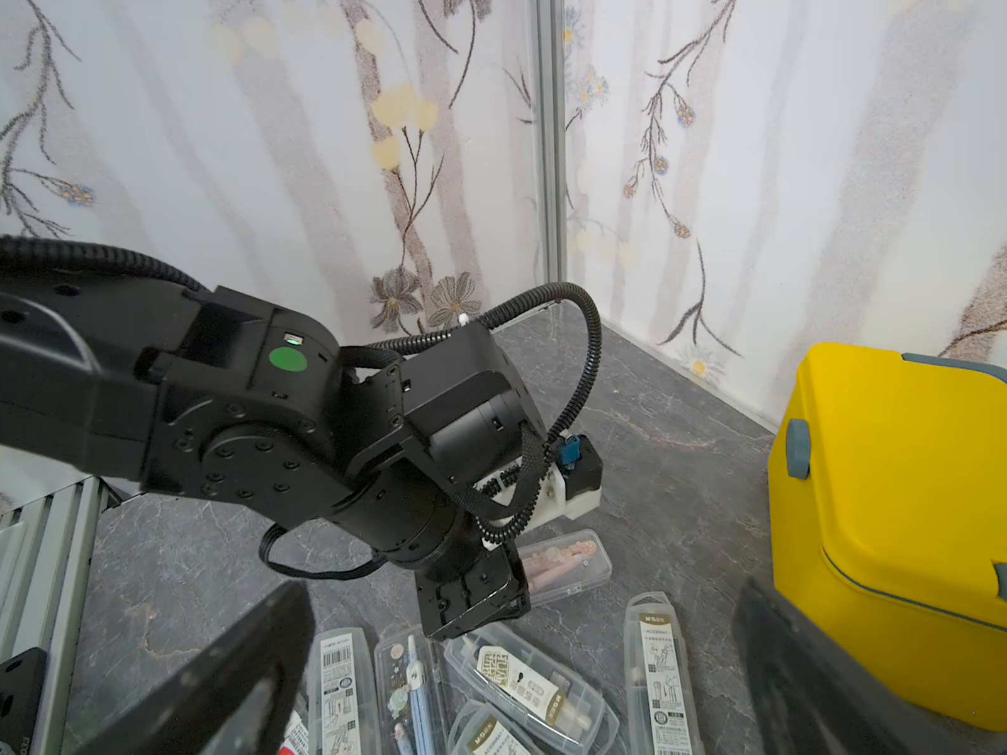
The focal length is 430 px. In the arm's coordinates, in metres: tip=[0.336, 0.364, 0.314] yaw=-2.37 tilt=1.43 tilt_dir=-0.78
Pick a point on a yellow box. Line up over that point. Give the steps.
Yellow box: pixel (943, 554)
Where the gripper would land: below the picture
Offset right in the picture ≈ 0.240 m
Offset up in the picture ≈ 0.100 m
Picture right, in the arm's axes = (cos(yaw), sin(yaw)) = (cos(-2.37), sin(-2.37)) = (-0.717, -0.697)
Picture up, in the arm's axes = (-sin(yaw), cos(yaw)) = (0.697, -0.717)
Move = offset right · picture right + offset up · picture up = 0.240 · (-0.717, -0.697) + 0.100 · (0.697, -0.717) = (-0.102, -0.239) m
New position = tip + move = (0.336, 0.364) + (-0.102, -0.239) = (0.234, 0.125) m
Length of the move = √((-0.102)² + (-0.239)²) = 0.260 m
Lined up before moving (within 0.02 m)? 0.260 ≥ 0.02, so no
